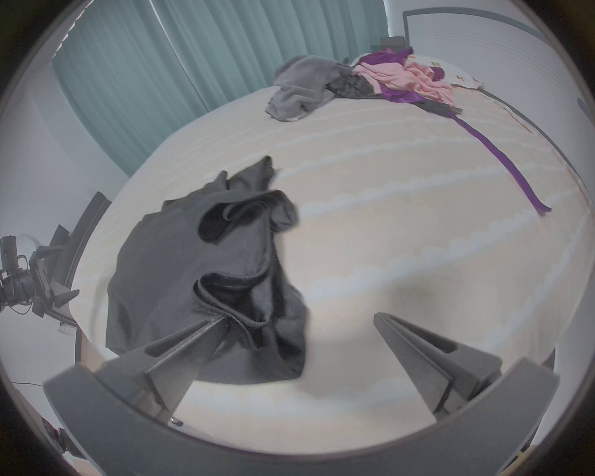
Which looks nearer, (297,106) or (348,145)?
(348,145)

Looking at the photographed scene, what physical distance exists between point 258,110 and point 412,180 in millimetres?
515

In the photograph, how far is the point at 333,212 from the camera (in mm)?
144

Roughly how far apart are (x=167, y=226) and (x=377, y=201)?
0.799 ft

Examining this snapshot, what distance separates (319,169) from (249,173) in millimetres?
84

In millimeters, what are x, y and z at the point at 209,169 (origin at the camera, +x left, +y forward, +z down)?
(165, 267, -130)

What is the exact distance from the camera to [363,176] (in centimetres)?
15.9

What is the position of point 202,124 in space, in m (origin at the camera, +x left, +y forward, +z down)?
(0.505, 0.661, -0.605)

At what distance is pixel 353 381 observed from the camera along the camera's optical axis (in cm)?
7.4

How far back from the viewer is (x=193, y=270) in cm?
13.3

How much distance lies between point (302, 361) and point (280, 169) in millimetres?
207

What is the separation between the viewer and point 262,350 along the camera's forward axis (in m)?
0.088

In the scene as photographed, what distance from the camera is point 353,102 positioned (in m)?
0.296

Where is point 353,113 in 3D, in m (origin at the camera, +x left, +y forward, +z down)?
(-0.110, 0.255, -0.243)

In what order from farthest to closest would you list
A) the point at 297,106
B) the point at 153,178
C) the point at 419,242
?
the point at 153,178, the point at 297,106, the point at 419,242

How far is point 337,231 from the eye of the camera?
5.21 inches

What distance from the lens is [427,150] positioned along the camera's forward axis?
0.157 metres

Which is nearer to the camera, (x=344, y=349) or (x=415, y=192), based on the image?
(x=344, y=349)

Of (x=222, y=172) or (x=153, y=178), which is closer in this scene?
(x=222, y=172)

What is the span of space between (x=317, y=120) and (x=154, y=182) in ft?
1.608

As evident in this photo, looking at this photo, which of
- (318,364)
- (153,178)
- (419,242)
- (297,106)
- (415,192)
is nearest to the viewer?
(318,364)

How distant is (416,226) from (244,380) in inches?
6.79

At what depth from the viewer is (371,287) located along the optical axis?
4.04 inches
